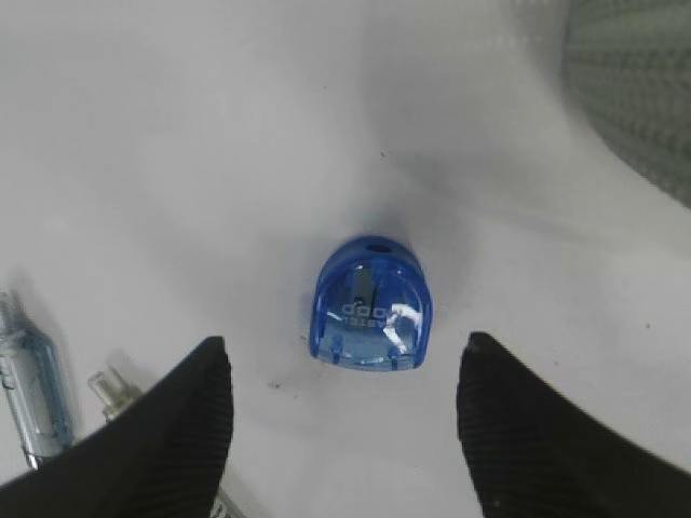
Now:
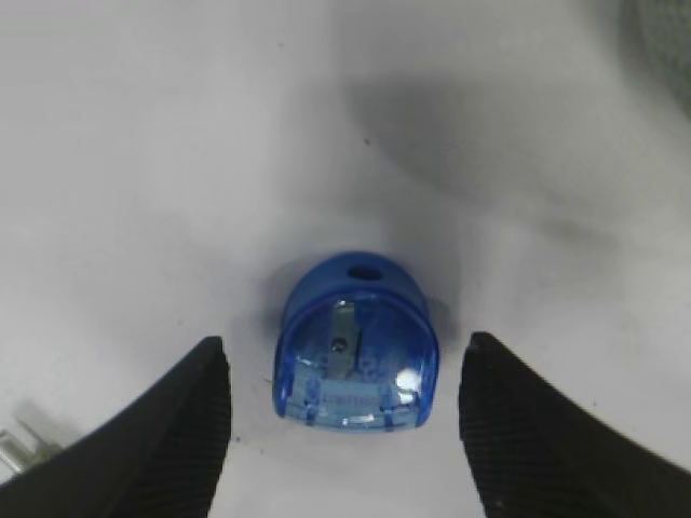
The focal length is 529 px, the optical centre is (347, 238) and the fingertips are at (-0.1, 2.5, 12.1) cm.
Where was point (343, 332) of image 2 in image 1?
[362, 290]
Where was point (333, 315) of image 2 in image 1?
[354, 277]
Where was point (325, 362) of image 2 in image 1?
[348, 311]
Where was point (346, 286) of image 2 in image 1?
[364, 255]
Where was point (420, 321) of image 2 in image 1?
[419, 283]
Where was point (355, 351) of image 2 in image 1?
[371, 303]
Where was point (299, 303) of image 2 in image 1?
[330, 268]
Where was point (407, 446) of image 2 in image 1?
[409, 384]
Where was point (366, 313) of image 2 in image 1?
[379, 274]
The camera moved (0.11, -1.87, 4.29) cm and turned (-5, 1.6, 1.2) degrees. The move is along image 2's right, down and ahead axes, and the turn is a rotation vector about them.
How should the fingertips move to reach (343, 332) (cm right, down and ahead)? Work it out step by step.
In image 1: (362, 290)
Lens distortion: small
Without the rotation = (362, 290) rotated by (5, -1.6, -1.2) degrees = (348, 243)
Parallax in y = 243 − 332 = -89 px
Pixels from centre = 243 − 238 = 5 px
Depth = (focal length × move down − pixels from centre × move ahead) ÷ parallax = (529 × (-1.87) − 5 × 4.29) ÷ (-89) = (-989.23 − 21.45) ÷ (-89) = -1010.68 ÷ (-89) = 11.4 cm
Right of the camera = (x − centre x) × depth ÷ focal length = (343 − 347) × 11.4 ÷ 529 = -0.1 cm
Down from the camera = (y − centre y) × depth ÷ focal length = (332 − 238) × 11.4 ÷ 529 = 2.0 cm
From the fingertips = (right, down, depth) − fingertips = (-0.1, 2.0, 11.4) − (-0.1, 2.5, 12.1) = (0.0, -0.5, -0.7) cm
Is that point where the fingertips would close? yes
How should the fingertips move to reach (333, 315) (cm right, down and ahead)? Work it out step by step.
In image 1: (354, 277)
Lens distortion: small
Without the rotation = (354, 277) rotated by (5, -1.6, -1.2) degrees = (340, 231)
Parallax in y = 231 − 315 = -84 px
Pixels from centre = 231 − 238 = -7 px
Depth = (focal length × move down − pixels from centre × move ahead) ÷ parallax = (529 × (-1.87) − (-7) × 4.29) ÷ (-84) = (-989.23 − (-30.03)) ÷ (-84) = -959.2 ÷ (-84) = 11.4 cm
Right of the camera = (x − centre x) × depth ÷ focal length = (333 − 347) × 11.4 ÷ 529 = -0.3 cm
Down from the camera = (y − centre y) × depth ÷ focal length = (315 − 238) × 11.4 ÷ 529 = 1.7 cm
From the fingertips = (right, down, depth) − fingertips = (-0.3, 1.7, 11.4) − (-0.1, 2.5, 12.1) = (-0.2, -0.8, -0.7) cm
Is that point where the fingertips would close? maybe
